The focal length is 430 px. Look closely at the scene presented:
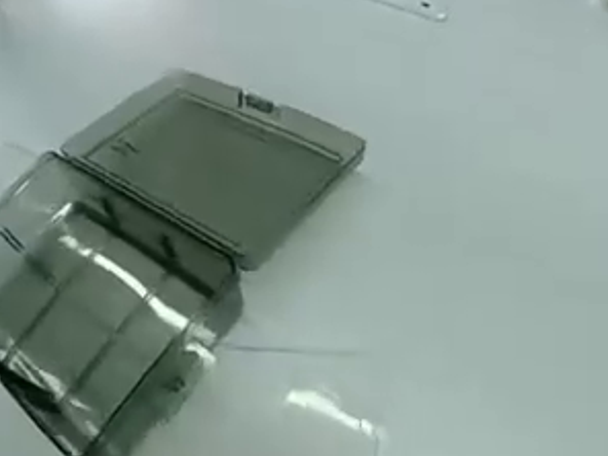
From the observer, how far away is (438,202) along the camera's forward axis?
0.276 meters

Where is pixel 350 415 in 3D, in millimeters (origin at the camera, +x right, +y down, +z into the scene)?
(24, 91, 198)

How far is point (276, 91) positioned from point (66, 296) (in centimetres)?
22.1

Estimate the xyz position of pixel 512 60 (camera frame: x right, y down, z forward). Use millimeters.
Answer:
(214, -182, 392)

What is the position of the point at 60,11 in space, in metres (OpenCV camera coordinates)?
(-0.330, -0.330, 0.496)

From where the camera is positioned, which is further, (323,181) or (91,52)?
(91,52)

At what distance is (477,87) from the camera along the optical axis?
1.169ft

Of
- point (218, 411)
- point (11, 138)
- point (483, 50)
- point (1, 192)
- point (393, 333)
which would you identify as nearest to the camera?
point (218, 411)

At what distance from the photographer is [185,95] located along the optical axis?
0.308m

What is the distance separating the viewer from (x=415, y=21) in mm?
424

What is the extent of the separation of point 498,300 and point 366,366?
3.56 inches

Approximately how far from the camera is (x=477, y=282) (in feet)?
0.794

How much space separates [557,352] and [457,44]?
317mm

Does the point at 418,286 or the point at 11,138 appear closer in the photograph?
the point at 418,286

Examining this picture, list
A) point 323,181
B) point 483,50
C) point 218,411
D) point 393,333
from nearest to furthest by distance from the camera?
point 218,411, point 393,333, point 323,181, point 483,50

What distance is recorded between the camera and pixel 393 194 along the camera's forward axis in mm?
279

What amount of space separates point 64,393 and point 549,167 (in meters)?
0.368

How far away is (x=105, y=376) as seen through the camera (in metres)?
0.206

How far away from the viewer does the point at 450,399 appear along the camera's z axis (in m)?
0.202

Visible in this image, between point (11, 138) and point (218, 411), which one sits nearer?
point (218, 411)

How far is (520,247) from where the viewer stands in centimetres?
25.8

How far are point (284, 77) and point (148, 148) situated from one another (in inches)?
5.50

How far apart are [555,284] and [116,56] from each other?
432mm
